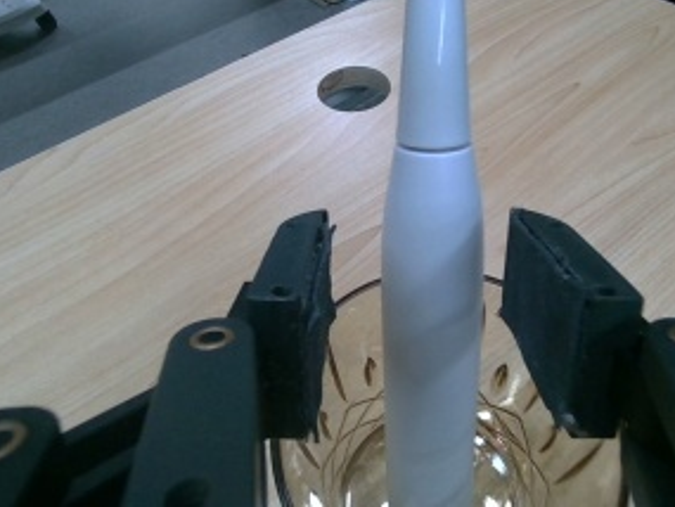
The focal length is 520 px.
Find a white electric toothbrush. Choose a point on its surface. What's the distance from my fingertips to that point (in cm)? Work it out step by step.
Where the fingertips would meet: at (409, 256), depth ≈ 11.4 cm
White electric toothbrush: at (432, 228), depth ≈ 9.2 cm
Ahead = object depth − fingertip depth = 9.2 − 11.4 = -2.2 cm
Right of the fingertips ≈ 0.2 cm
Down from the fingertips ≈ -0.6 cm
Total distance = √(ahead² + right² + down²) = √((-2.2)² + 0.2² + (-0.6)²) = 2.3 cm
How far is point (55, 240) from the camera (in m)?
0.280
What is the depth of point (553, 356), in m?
0.081
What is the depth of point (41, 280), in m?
0.264
